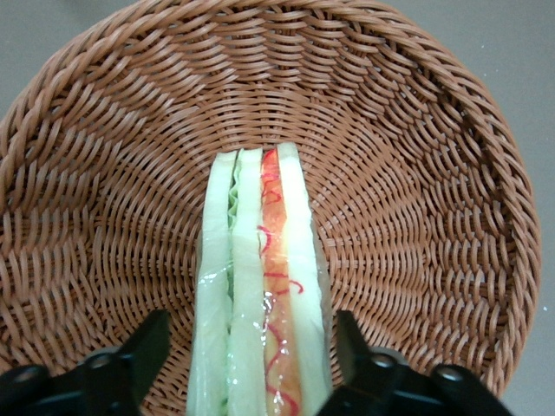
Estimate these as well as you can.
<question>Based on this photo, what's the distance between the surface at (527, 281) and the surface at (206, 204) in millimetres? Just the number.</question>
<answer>178</answer>
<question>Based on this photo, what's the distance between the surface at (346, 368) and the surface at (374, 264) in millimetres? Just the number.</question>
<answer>101</answer>
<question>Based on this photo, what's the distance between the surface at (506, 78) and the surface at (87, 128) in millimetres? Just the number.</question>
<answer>271</answer>
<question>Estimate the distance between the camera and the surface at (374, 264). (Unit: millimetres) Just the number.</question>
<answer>218</answer>
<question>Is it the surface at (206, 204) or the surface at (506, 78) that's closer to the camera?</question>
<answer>surface at (206, 204)</answer>
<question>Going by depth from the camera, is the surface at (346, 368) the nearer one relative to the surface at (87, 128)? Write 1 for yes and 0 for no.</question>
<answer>1</answer>
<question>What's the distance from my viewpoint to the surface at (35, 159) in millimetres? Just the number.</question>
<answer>168</answer>
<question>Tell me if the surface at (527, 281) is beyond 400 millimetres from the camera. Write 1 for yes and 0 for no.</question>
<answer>0</answer>
